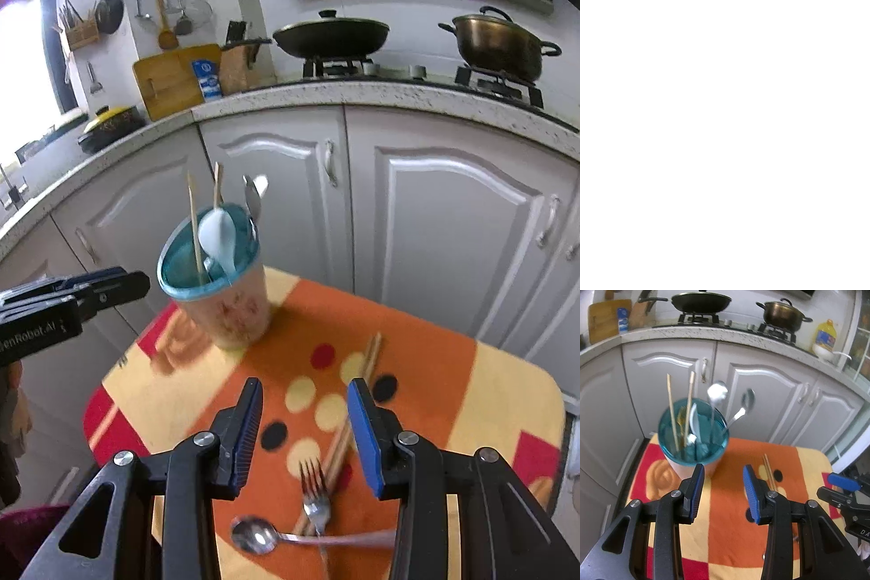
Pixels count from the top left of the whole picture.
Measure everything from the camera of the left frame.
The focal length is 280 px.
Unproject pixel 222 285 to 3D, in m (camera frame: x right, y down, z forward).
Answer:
(-0.064, -0.005, 0.256)

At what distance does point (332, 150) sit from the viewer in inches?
20.21

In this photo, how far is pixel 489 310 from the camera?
1.698 feet

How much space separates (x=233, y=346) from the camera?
13.22 inches

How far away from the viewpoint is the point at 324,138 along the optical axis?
50.4 cm

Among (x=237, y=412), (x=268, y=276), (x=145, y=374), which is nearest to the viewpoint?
(x=237, y=412)

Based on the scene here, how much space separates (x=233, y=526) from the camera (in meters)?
0.18

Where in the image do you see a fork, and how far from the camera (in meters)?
[316, 499], 0.194 meters

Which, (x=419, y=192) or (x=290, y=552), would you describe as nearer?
(x=290, y=552)

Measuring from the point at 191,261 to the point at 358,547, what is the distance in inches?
14.28

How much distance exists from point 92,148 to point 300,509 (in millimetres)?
1130

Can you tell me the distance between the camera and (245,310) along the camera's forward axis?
296mm

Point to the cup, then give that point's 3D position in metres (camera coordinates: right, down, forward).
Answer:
(226, 304), at (-0.064, 0.014, 0.274)

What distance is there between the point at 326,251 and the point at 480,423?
23.26 inches

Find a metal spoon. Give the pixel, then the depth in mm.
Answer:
(253, 536), 167 mm

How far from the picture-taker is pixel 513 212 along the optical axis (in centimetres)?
35.6

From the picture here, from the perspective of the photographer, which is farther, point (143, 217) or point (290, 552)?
point (143, 217)

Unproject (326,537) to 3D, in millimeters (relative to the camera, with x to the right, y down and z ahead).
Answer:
(31, 219, 168)

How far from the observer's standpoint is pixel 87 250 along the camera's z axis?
1.746 ft

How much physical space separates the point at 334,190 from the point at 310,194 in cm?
7.5
